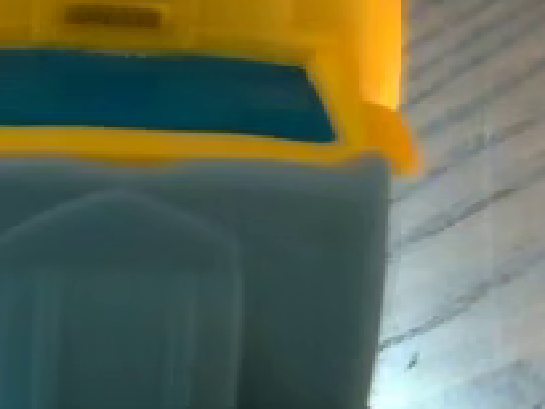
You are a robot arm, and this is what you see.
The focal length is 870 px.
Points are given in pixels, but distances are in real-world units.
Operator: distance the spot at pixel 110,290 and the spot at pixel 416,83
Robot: 3.0 in
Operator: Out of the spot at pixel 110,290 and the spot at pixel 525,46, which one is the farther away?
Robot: the spot at pixel 525,46
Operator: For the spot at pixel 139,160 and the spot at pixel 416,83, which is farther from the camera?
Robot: the spot at pixel 416,83
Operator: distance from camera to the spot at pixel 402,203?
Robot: 5.7 in
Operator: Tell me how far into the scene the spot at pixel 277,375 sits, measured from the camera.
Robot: 2.8 in
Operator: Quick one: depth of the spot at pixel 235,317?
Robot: 2.8 in
